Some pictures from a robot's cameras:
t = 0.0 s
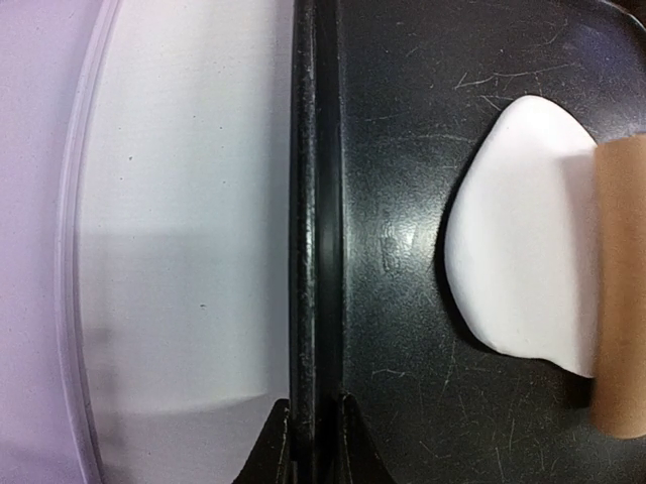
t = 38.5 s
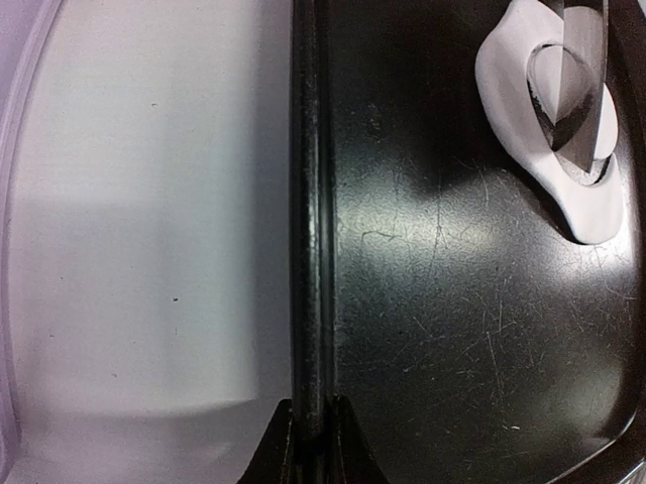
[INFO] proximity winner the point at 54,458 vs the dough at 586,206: The point at 54,458.
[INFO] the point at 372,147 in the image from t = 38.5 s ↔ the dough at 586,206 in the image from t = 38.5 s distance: 4.0 in.
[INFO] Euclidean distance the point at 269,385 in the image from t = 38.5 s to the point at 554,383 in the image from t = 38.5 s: 4.8 in.
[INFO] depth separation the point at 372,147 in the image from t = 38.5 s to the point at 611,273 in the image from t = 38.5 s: 0.8 in.
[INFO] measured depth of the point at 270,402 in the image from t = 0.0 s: 4.0 in.
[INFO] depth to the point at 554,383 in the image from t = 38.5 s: 4.5 in.
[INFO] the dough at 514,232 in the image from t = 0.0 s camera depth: 3.9 in.
